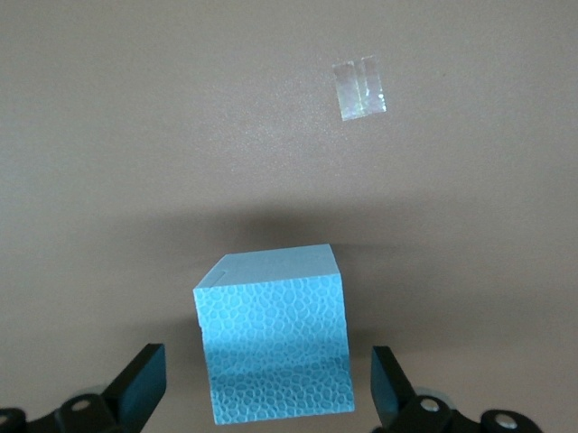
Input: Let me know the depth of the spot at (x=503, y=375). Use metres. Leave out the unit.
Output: 0.206
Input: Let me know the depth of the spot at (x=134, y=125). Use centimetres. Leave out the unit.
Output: 19.2
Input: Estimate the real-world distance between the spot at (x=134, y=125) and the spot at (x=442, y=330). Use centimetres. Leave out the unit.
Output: 21.1
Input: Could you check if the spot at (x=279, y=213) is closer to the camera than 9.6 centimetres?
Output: No.
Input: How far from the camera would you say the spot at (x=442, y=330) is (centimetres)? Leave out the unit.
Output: 20.4
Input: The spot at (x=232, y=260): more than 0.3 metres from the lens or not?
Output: No.
